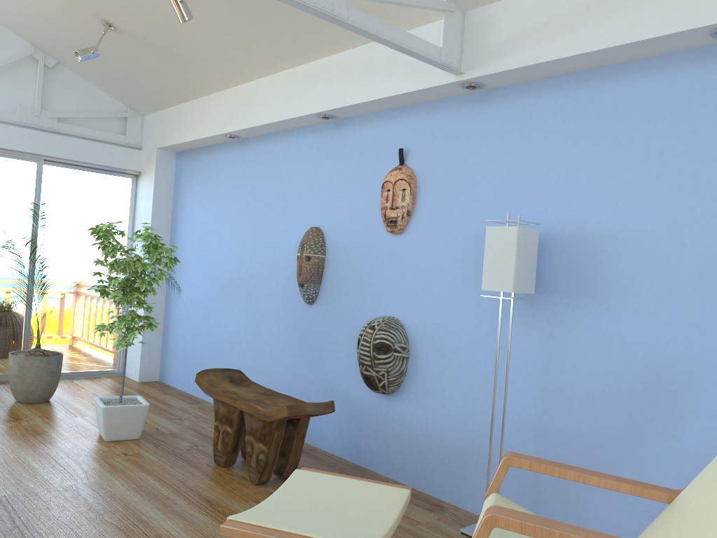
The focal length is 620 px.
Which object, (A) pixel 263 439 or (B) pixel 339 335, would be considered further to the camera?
(B) pixel 339 335

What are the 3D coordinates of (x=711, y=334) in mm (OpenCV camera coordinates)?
(1372, 254, 2412)

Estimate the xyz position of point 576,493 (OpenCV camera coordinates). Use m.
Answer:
(0.98, 1.00, 2.78)

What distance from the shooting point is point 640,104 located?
8.77 feet

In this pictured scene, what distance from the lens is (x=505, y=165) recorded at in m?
3.17

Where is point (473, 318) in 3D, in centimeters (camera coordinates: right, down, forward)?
(60, 26, 326)

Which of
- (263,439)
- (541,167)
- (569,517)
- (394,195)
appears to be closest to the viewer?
(569,517)

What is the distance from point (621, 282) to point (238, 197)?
3258 mm

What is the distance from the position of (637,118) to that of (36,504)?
3219 mm

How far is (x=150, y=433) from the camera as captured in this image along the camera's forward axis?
4179 mm

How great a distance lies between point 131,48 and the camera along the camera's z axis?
4.83m

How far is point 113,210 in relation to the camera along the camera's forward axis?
237 inches

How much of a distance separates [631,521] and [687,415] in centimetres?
52

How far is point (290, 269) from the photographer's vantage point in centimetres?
448

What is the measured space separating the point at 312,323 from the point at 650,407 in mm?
2284

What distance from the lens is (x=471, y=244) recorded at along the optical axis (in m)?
3.30

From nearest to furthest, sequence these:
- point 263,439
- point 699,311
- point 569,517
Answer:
point 699,311 → point 569,517 → point 263,439

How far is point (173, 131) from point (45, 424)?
271 centimetres

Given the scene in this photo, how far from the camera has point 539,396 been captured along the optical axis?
295 cm

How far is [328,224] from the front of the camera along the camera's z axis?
419cm

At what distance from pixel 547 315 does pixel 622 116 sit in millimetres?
951

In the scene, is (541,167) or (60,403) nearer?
(541,167)
